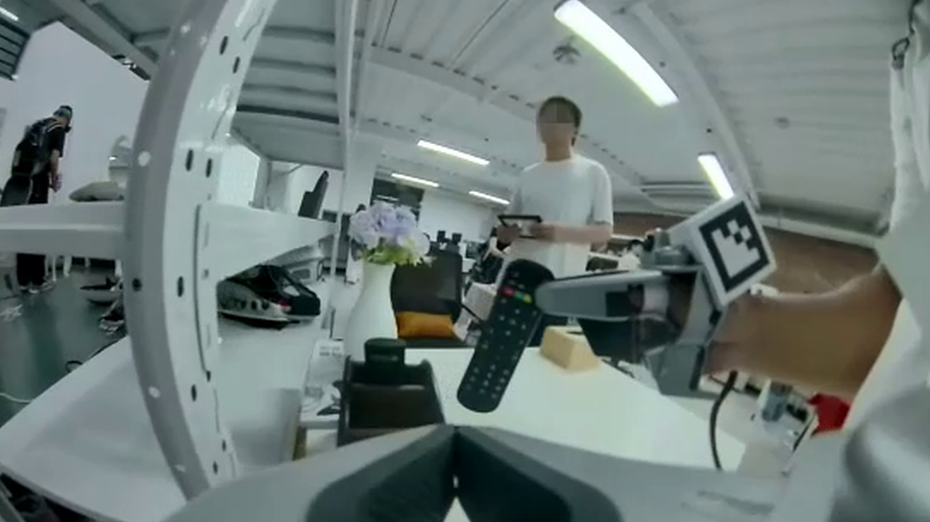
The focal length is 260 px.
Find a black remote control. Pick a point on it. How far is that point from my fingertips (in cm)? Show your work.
Where the fingertips would meet: pixel (462, 417), depth ≈ 11.0 cm
Black remote control: pixel (500, 336), depth ≈ 22.9 cm
Ahead = object depth − fingertip depth = 22.9 − 11.0 = 11.9 cm
Right of the fingertips ≈ 4.2 cm
Down from the fingertips ≈ -1.9 cm
Straight-line distance = √(ahead² + right² + down²) = √(11.9² + 4.2² + (-1.9)²) = 12.8 cm
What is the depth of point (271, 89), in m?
0.610
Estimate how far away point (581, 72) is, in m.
1.771
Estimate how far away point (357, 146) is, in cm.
445.1
